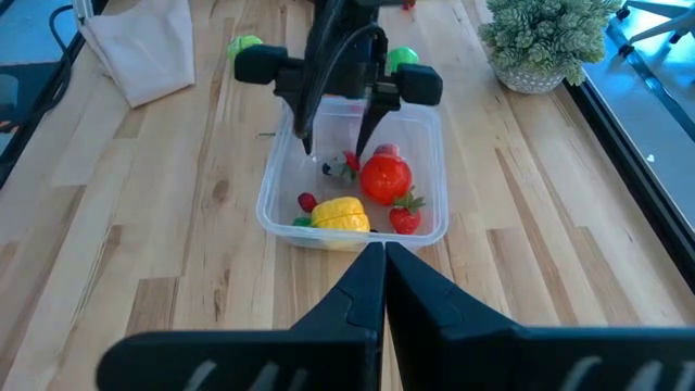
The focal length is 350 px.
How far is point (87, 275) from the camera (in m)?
0.343
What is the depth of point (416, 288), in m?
0.074
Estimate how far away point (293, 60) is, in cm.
31.1
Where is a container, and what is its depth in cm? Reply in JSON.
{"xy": [408, 128], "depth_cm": 42.9}
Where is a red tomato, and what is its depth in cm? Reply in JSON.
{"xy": [384, 175], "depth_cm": 36.5}
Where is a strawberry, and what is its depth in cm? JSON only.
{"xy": [404, 215], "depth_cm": 36.1}
